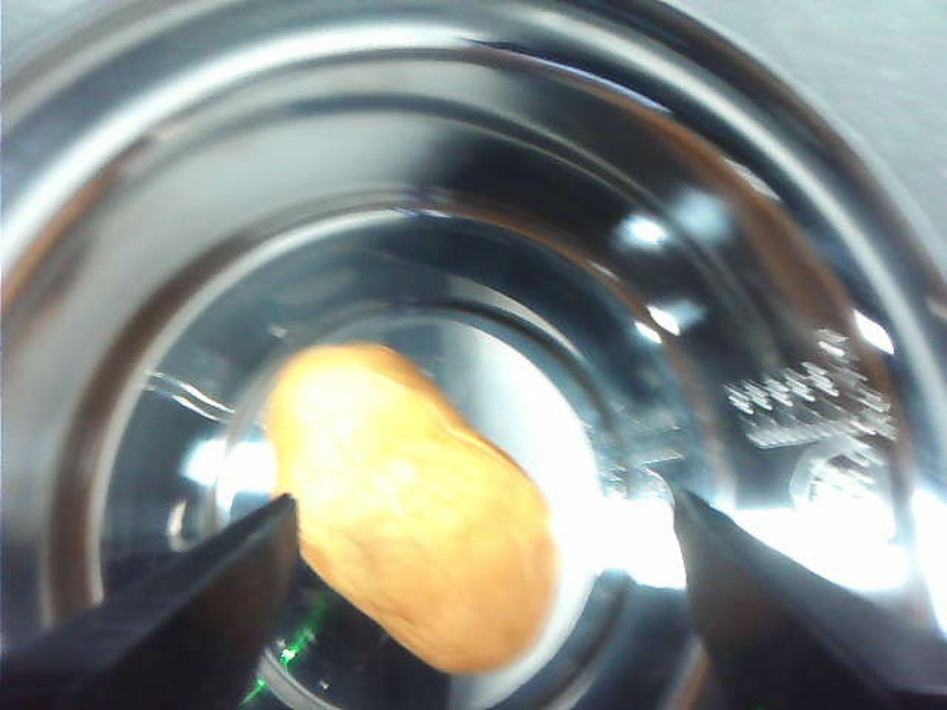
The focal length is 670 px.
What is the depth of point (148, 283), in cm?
16.9
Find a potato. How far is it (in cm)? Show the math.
Position in the image: (425, 525)
Endpoints: (275, 381), (536, 635)
Span in the image = √((536 − 275)² + (635 − 381)²) = 364 px
Physical span ≈ 8.6 cm
Distance = focal length × physical span / span in the image = 670 × 8.6 / 364 = 15.8 cm
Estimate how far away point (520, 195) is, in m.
0.202
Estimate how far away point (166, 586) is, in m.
0.088
